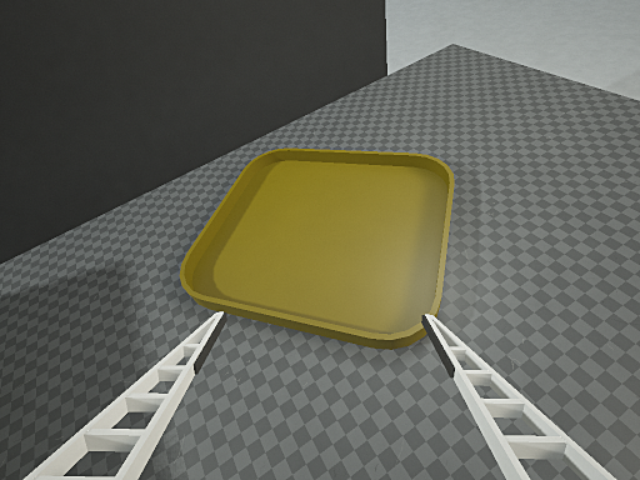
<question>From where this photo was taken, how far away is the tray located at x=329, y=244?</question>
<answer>Around 41.5 centimetres</answer>
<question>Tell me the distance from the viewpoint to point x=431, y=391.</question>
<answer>Around 29.1 centimetres</answer>
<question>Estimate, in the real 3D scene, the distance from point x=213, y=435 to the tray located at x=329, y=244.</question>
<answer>Around 23.3 centimetres</answer>
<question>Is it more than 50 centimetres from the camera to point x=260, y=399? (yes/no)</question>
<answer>No</answer>
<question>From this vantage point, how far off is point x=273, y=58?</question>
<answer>Around 77.2 centimetres</answer>
